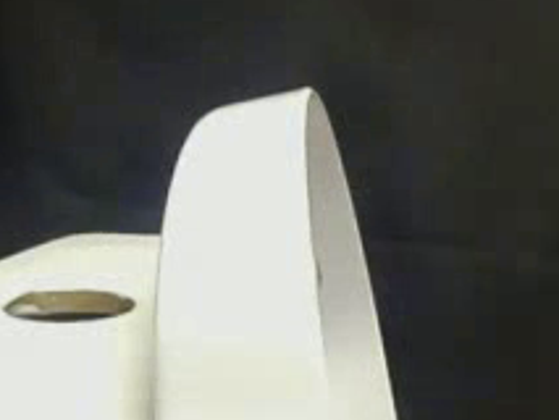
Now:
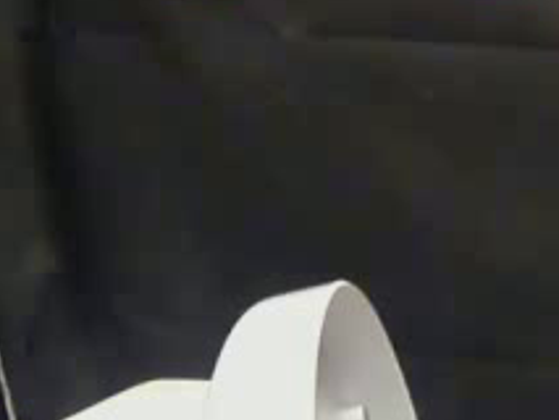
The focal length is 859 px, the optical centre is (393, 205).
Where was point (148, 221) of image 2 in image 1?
[64, 88]
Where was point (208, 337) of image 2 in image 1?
[121, 211]
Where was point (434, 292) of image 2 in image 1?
[361, 168]
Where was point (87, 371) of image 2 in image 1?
out of view
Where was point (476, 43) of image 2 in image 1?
out of view
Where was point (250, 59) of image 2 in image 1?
out of view
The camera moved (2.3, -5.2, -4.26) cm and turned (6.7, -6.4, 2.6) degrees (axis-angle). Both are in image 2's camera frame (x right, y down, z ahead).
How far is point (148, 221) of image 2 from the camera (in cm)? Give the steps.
In image 1: (64, 88)
Lens distortion: too large to triangulate
Estimated depth ≈ 102.7 cm
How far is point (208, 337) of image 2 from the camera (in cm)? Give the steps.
In image 1: (121, 211)
Lens distortion: too large to triangulate
Estimated depth ≈ 102.5 cm
